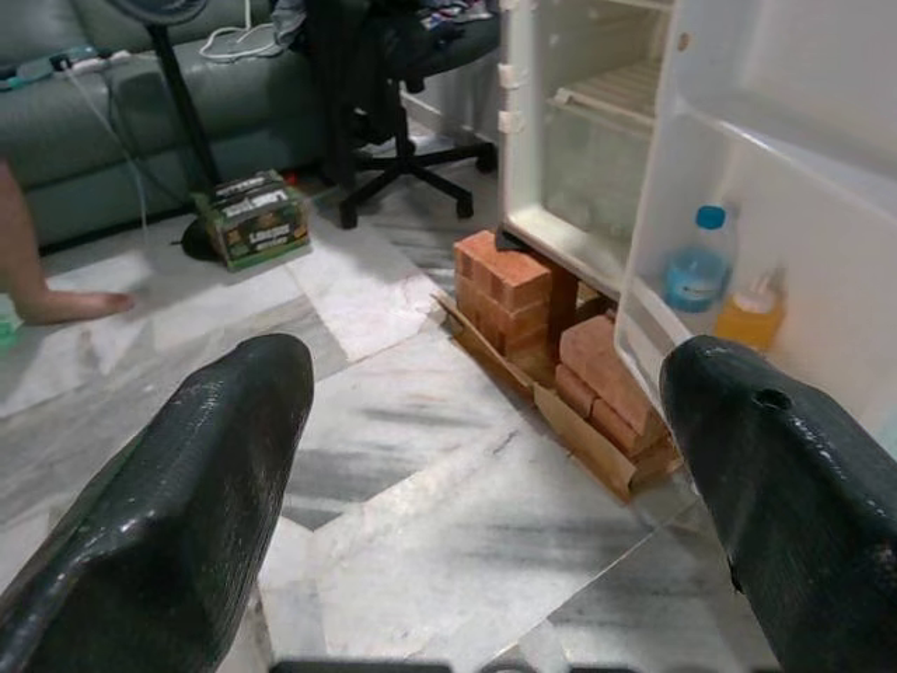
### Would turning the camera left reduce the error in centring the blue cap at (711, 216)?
no

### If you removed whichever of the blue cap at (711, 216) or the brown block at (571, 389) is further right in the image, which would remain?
the brown block

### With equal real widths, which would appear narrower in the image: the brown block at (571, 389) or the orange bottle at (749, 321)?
the brown block

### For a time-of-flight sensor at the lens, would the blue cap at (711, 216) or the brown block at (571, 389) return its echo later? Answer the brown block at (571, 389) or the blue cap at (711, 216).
the brown block

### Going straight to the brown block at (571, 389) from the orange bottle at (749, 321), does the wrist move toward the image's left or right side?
left

